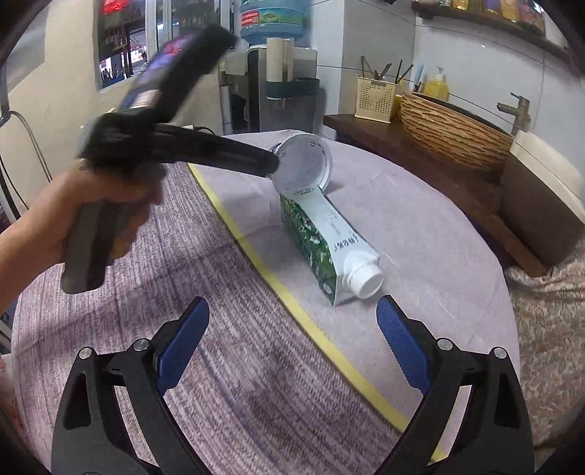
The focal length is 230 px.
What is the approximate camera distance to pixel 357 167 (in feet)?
1.221

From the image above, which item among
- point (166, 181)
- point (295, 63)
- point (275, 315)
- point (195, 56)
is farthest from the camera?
point (295, 63)

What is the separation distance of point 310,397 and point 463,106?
99.7 centimetres

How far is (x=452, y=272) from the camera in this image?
0.213m

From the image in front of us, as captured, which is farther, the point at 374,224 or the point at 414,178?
the point at 414,178

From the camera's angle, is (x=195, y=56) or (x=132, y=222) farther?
(x=132, y=222)

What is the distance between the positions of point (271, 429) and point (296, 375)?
0.050 m

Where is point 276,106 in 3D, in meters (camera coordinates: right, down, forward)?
(-0.059, -0.481, 0.734)

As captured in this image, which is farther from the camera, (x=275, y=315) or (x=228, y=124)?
(x=228, y=124)

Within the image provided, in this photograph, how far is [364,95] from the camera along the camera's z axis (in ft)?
2.125

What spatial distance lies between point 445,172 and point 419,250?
29.8 centimetres

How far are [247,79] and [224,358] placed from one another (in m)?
0.834

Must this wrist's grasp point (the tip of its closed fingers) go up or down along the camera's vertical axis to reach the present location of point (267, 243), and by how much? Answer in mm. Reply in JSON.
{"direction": "up", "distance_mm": 29}

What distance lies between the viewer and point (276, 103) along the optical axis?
2.385ft

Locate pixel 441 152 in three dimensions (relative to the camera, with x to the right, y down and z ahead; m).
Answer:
(0.355, -0.200, 0.428)

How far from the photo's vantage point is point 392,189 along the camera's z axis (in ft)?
1.071

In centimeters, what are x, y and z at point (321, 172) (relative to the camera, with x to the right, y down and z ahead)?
(4.0, -8.9, 30.4)

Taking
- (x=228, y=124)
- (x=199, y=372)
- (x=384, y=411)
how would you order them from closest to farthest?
(x=384, y=411), (x=199, y=372), (x=228, y=124)

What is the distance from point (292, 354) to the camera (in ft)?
0.535

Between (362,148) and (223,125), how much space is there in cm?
76.4

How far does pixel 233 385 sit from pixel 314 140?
0.283 metres

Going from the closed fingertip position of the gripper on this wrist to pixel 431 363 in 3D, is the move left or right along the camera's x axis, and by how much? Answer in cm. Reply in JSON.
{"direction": "right", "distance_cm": 4.9}

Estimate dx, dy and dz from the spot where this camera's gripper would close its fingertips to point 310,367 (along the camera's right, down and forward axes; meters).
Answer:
(0.013, 0.066, 0.026)

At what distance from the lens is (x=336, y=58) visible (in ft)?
1.985

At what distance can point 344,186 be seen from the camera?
328 mm

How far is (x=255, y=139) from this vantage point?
45.9 centimetres

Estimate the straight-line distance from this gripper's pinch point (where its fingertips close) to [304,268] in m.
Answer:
0.096
